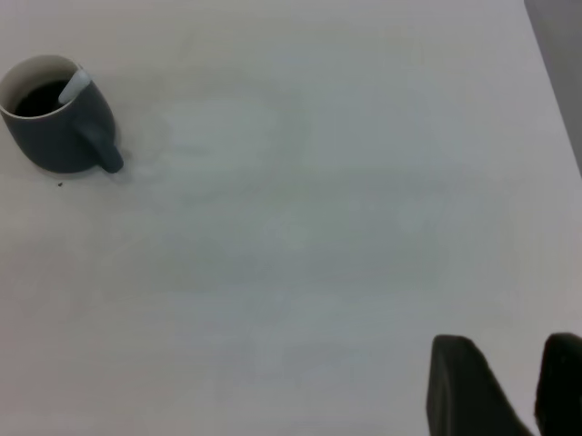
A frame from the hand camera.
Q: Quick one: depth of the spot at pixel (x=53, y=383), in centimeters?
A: approx. 46.5 centimeters
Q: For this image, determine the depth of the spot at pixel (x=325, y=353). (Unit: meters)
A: approx. 0.477 meters
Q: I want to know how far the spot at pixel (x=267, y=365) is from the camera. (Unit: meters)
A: approx. 0.472 meters
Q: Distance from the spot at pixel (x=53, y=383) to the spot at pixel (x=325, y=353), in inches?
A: approx. 9.0 inches
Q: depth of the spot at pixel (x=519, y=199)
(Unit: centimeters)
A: approx. 54.9 centimeters
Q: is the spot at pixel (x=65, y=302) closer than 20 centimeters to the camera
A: nope
